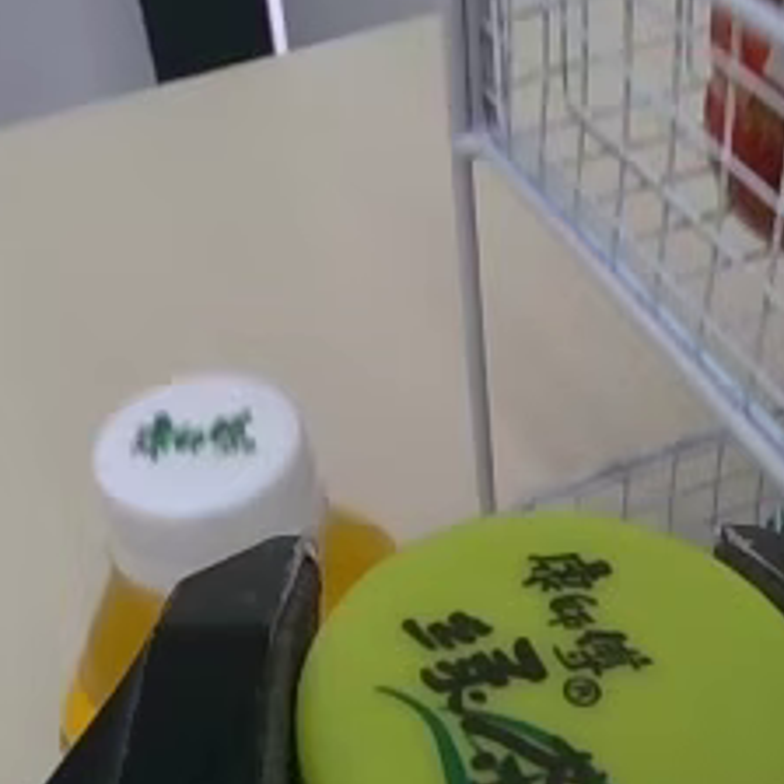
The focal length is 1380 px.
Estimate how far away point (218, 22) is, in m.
0.71
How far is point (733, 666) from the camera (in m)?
0.08
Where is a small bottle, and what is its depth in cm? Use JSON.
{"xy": [572, 736], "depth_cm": 7.6}
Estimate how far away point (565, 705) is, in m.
0.08
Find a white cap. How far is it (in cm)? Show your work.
Location: (204, 474)
Opposite edges: (103, 509), (306, 442)
Apparent span = sqrt((306 - 103)**2 + (509 - 442)**2) = 214 px
Physical span ~ 2.8 cm
Distance = focal length * physical span / apparent span = 1380 * 2.8 / 214 = 18.1 cm
